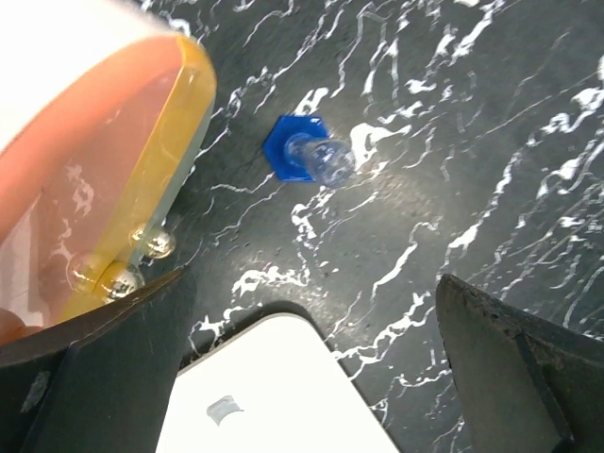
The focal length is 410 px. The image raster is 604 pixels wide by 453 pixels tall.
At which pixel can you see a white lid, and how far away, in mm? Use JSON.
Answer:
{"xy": [275, 387], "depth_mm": 365}

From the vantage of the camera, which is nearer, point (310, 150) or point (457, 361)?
point (457, 361)

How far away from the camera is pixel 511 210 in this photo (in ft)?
1.158

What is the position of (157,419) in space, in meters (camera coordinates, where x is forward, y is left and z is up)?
(0.118, 0.042, -0.056)

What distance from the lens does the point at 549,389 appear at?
0.241 ft

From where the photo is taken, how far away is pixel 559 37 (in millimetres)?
323

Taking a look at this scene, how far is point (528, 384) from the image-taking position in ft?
0.265

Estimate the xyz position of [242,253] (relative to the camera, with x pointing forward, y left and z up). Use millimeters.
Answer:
(341, 49, -22)

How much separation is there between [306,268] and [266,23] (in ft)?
0.637

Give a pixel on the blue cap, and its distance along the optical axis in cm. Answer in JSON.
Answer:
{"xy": [299, 156], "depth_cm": 30.0}

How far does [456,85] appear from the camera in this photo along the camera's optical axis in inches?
12.81

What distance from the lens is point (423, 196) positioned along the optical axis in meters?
0.344

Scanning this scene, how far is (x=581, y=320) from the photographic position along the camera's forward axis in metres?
0.385

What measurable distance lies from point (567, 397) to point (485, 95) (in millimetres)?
313

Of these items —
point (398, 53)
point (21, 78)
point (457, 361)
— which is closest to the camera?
point (21, 78)

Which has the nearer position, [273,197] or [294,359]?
[273,197]

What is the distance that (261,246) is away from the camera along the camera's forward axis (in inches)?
13.45

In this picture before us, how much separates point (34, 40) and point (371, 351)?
339 millimetres

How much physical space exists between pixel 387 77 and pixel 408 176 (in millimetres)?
81
